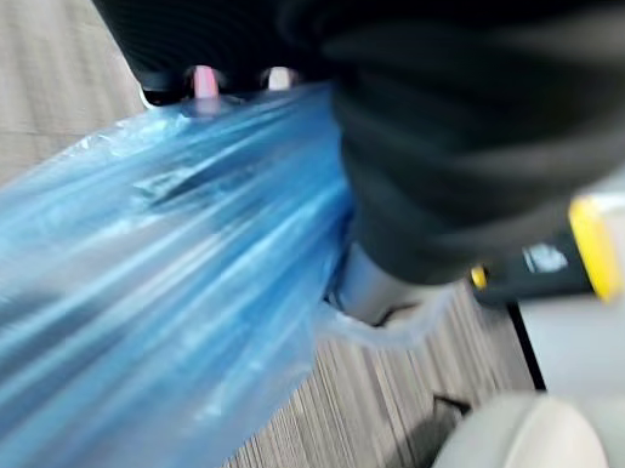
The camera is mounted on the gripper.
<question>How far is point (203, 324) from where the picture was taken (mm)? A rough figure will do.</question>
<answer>The depth is 81mm.</answer>
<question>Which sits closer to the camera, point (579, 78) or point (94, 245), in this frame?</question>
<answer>Point (579, 78) sits closer.</answer>
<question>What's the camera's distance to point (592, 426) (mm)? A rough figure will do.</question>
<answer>Roughly 832mm from the viewpoint.</answer>
